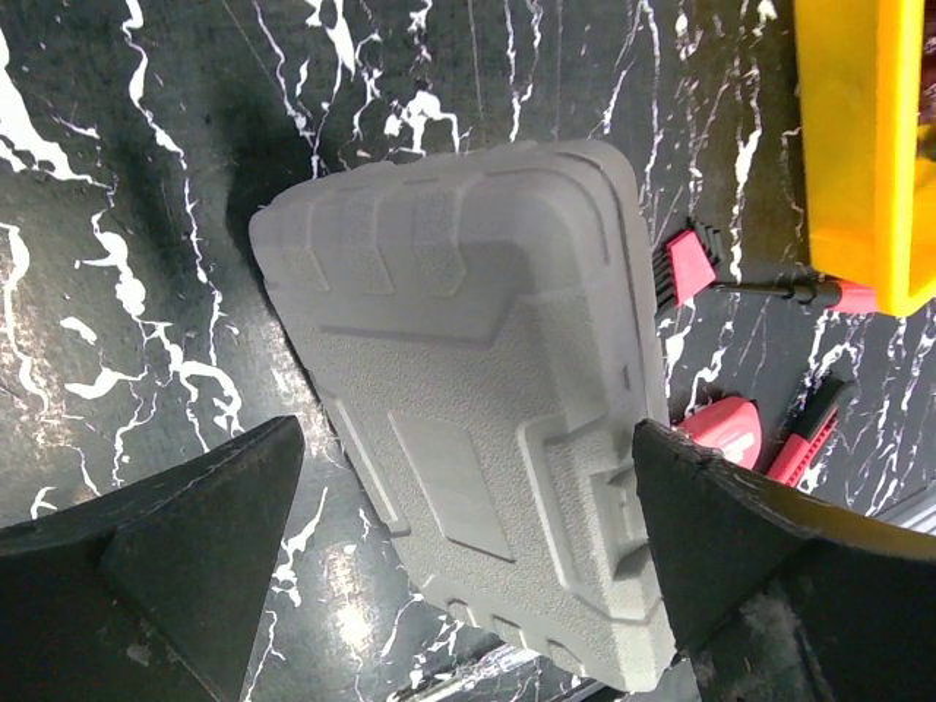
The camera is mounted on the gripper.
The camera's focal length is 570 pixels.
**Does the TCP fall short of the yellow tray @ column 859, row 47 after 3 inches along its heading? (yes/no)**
yes

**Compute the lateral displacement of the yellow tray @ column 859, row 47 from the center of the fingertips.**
right 7.2 inches

